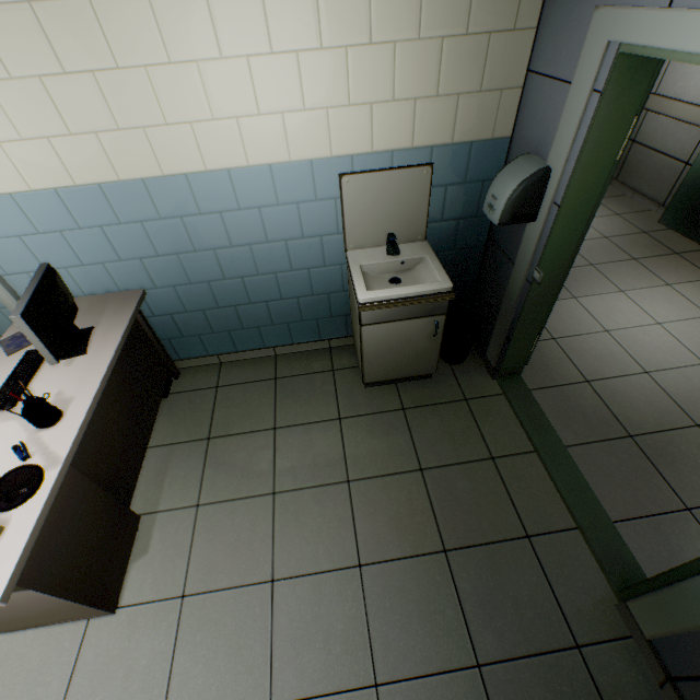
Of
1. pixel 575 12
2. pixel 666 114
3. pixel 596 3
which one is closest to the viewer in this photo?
pixel 596 3

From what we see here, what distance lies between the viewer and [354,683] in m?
1.67

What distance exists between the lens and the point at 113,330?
2242mm

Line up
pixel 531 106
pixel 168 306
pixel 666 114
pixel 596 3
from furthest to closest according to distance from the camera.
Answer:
pixel 666 114 > pixel 168 306 > pixel 531 106 > pixel 596 3

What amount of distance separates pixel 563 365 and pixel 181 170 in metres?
3.15

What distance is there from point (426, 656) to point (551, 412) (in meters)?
1.79

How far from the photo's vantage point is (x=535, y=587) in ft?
6.19

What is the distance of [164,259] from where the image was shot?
2.44 metres

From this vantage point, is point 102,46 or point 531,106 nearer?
point 102,46

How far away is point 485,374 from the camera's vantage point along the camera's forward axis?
9.57 ft

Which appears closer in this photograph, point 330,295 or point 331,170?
point 331,170

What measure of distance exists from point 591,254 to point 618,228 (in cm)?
82

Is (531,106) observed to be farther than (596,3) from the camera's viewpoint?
Yes

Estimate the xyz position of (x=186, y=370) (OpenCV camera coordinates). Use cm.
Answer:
(-148, 18, 316)

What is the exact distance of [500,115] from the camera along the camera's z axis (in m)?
2.09

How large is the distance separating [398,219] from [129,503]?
8.39ft

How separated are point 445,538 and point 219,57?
2865mm

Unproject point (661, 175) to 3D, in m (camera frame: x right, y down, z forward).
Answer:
(3.99, -2.24, 4.49)

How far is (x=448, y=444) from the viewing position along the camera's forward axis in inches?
98.3

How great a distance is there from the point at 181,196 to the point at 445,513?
2.56m

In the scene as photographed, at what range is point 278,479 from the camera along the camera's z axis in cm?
240

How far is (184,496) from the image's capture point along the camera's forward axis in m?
2.36

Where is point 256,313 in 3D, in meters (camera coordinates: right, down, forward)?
(-0.77, -0.30, 2.88)
